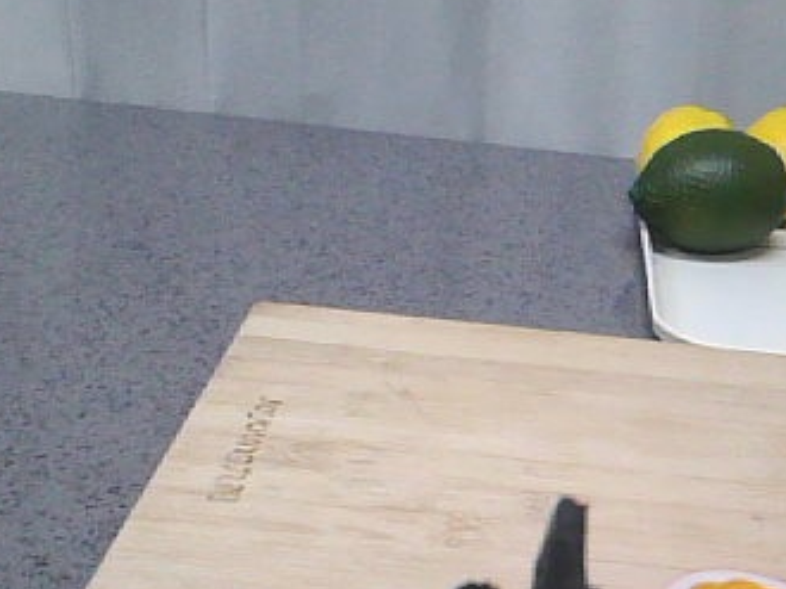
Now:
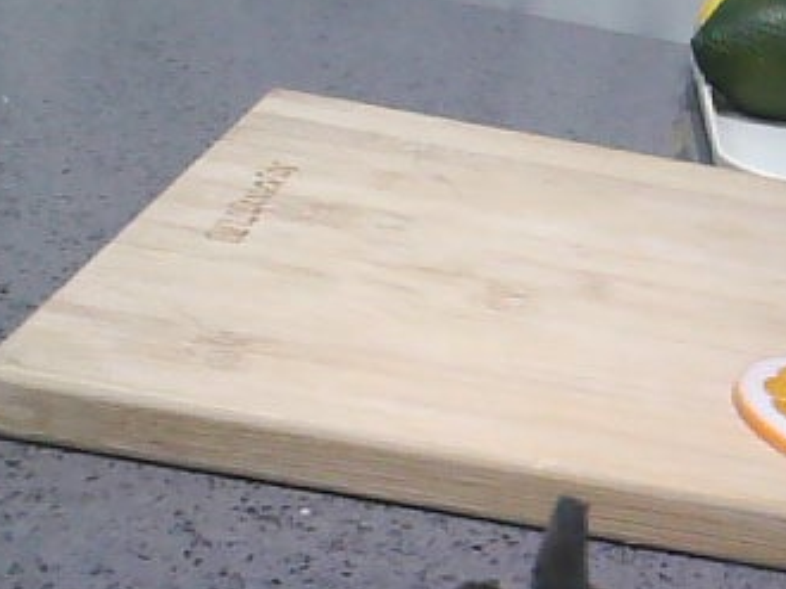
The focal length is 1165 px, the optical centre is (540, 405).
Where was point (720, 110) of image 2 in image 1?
[660, 251]
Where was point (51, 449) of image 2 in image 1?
out of view
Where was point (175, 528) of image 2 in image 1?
out of view
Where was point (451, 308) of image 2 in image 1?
[415, 552]
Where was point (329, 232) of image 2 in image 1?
[311, 476]
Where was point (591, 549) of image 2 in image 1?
out of view
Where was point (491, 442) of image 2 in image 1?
out of view
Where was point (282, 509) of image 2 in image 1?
out of view
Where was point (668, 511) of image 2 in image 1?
out of view
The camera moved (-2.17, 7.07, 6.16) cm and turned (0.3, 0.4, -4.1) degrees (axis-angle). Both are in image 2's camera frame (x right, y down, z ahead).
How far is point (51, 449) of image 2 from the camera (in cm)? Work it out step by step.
In image 1: out of view, so can't triangulate
Depth by eye ~ 25.2 cm
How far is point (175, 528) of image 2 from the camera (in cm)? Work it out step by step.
In image 1: out of view, so can't triangulate
Depth by eye ~ 23.5 cm
